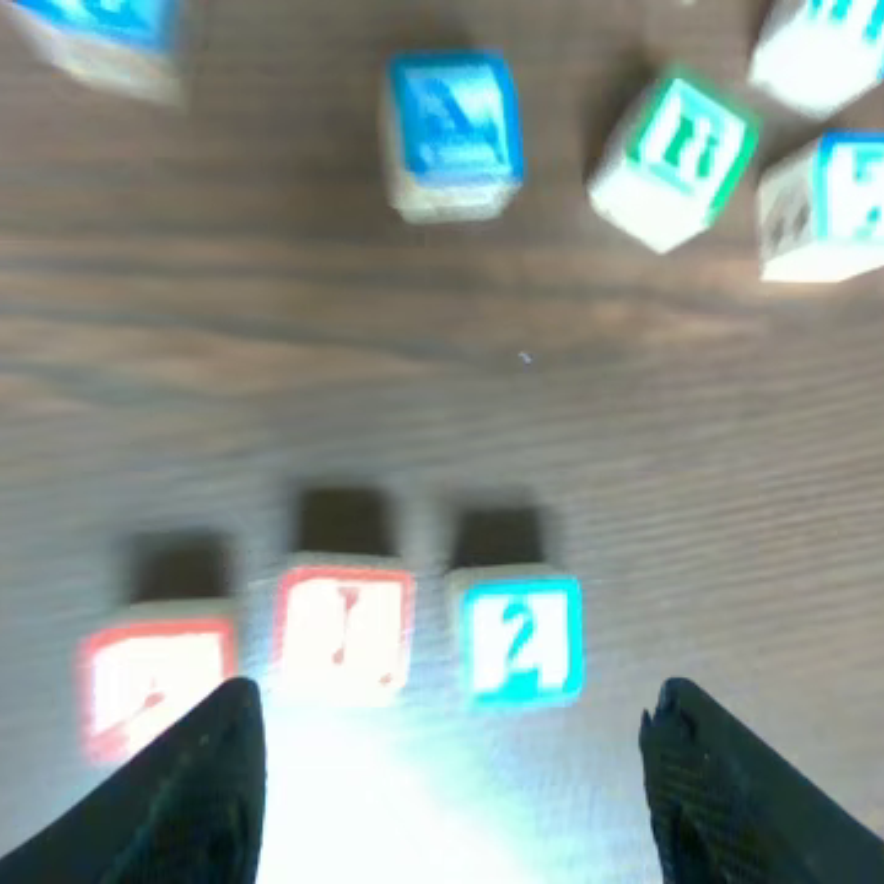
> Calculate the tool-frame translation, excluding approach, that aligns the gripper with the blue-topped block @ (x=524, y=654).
0.8 inches to the right and 2.5 inches down.
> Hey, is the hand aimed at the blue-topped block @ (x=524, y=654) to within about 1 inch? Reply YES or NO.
NO.
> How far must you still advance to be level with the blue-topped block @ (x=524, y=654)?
3.4 inches.
